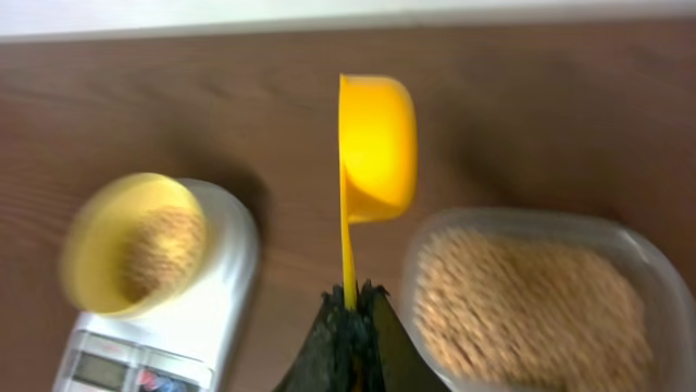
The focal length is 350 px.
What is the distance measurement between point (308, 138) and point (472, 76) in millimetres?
194

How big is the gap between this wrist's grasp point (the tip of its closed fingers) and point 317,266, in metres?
0.24

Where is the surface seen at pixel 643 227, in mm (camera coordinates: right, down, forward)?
(247, 27, 289)

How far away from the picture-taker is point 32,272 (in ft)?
1.30

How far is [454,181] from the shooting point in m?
0.34

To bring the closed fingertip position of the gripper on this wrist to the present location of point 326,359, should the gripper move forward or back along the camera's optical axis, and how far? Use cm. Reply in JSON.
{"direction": "back", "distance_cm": 3.0}

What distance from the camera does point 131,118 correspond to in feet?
1.55

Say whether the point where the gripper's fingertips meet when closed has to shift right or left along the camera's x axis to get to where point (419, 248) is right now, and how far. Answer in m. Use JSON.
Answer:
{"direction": "right", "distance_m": 0.053}

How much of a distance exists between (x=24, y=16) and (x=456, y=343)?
791mm

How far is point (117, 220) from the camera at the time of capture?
326 mm

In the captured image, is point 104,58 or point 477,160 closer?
point 477,160

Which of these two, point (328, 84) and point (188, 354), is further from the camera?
point (328, 84)

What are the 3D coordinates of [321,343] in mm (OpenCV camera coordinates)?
(-5, 30, 71)

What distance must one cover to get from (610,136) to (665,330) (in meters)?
0.19

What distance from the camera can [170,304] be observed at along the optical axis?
294mm

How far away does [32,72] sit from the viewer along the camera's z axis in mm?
566

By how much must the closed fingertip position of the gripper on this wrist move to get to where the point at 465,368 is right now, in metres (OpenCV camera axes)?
(0.076, 0.074, 0.124)

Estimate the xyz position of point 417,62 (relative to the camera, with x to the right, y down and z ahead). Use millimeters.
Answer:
(85, -153, 411)

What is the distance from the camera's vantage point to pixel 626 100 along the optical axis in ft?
1.11

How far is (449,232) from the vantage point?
252mm

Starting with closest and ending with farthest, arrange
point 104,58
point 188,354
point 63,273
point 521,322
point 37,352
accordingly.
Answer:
point 521,322 → point 188,354 → point 37,352 → point 63,273 → point 104,58

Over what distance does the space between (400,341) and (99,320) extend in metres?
0.37

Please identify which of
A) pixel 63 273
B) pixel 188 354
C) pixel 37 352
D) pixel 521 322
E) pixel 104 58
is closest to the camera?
pixel 521 322

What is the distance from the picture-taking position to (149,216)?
337 mm

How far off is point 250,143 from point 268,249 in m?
0.13

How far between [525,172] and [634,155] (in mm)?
94

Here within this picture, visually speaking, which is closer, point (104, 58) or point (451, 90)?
point (451, 90)
